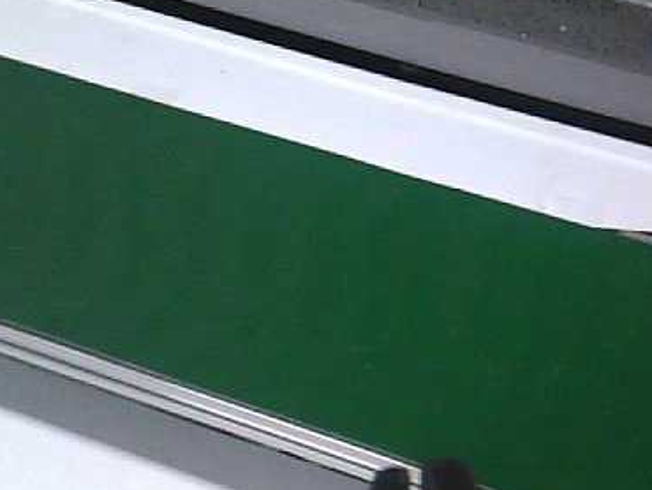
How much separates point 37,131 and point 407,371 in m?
0.223

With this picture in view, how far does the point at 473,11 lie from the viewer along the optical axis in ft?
1.739

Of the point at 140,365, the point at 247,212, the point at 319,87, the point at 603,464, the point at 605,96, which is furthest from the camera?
the point at 319,87

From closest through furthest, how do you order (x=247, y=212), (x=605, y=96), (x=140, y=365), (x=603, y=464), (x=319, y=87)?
1. (x=603, y=464)
2. (x=140, y=365)
3. (x=247, y=212)
4. (x=605, y=96)
5. (x=319, y=87)

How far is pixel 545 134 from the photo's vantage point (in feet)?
1.816

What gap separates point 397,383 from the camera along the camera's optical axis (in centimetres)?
33.6

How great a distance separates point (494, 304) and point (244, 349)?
106mm

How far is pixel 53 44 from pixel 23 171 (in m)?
0.227

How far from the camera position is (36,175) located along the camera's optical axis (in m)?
0.420

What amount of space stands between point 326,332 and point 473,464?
0.082 meters

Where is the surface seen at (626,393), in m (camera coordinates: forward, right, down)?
(0.331, 0.118, 0.059)

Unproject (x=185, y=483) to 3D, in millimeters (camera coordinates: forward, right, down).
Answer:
(385, -61, 105)

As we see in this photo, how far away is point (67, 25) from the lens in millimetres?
635

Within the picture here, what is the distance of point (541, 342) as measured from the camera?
0.349 meters

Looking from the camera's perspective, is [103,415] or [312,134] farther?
[312,134]

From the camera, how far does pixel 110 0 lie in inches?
25.99

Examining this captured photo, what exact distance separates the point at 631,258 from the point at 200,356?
0.635ft

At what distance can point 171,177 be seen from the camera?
0.418 metres

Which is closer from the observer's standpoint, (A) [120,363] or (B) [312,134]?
(A) [120,363]

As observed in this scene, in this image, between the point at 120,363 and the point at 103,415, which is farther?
the point at 103,415

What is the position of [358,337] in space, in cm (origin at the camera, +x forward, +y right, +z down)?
(35.2, 1.3, 3.8)

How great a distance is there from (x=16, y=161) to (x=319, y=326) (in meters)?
0.173

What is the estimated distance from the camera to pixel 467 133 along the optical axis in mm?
555
